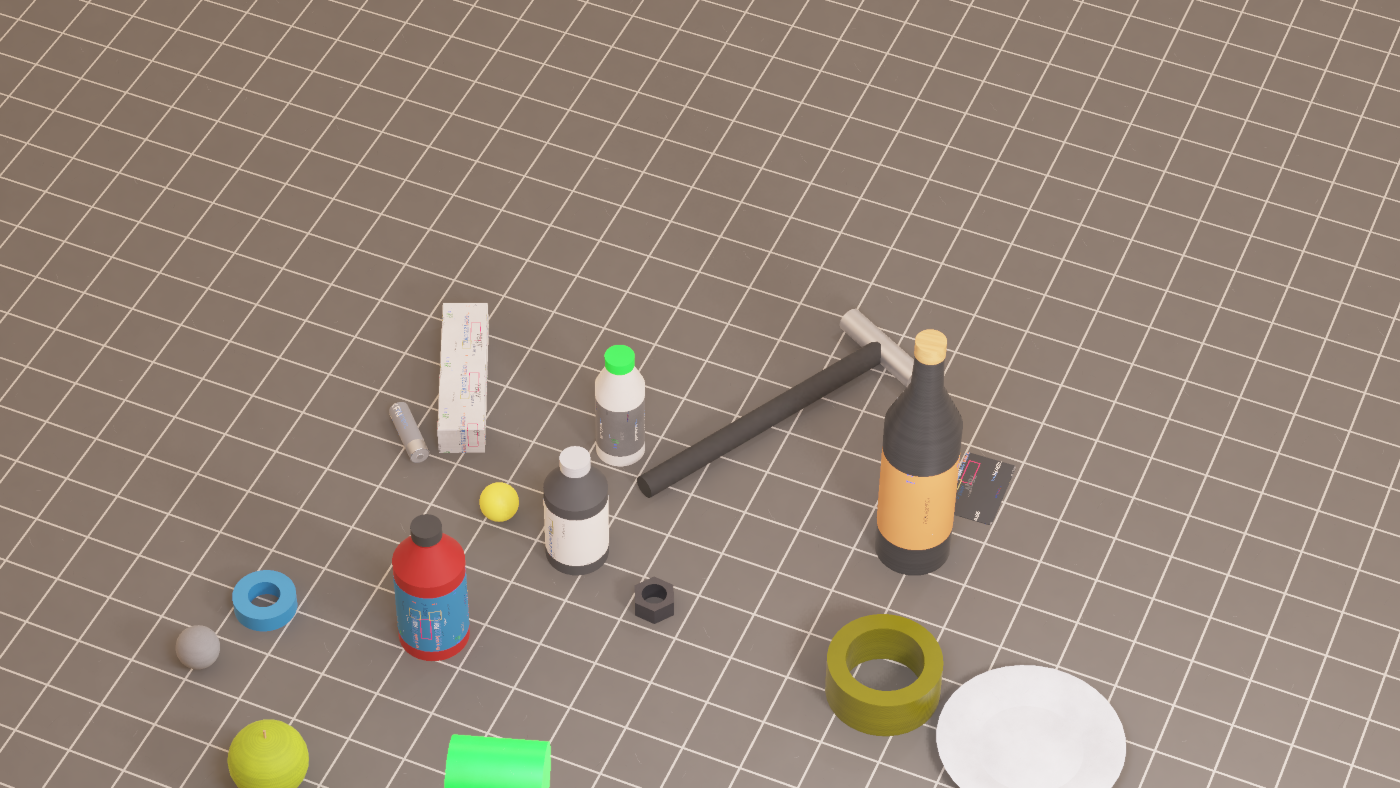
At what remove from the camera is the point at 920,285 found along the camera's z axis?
140.76 inches

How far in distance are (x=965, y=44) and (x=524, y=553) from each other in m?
0.913

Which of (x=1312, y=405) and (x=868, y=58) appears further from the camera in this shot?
(x=868, y=58)

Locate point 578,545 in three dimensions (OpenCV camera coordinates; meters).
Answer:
(-0.120, 0.150, 3.262)

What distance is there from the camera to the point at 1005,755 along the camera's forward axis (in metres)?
3.147

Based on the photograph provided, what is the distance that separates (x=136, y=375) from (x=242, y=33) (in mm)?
546

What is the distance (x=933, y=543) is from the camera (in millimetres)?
3270

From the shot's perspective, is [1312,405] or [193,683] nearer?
[193,683]

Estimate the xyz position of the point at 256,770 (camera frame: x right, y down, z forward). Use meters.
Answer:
(-0.411, 0.349, 3.060)

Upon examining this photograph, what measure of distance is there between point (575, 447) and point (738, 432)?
0.238m

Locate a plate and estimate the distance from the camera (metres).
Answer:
(1030, 732), 3.166 metres

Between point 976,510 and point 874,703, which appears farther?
point 976,510

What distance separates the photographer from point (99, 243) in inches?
141.93

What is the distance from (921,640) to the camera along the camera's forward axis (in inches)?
125.36

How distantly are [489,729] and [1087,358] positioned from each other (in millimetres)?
787

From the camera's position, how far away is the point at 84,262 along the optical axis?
358.5cm

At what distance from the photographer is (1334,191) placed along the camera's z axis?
144.95 inches

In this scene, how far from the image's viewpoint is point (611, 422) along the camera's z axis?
10.981 feet
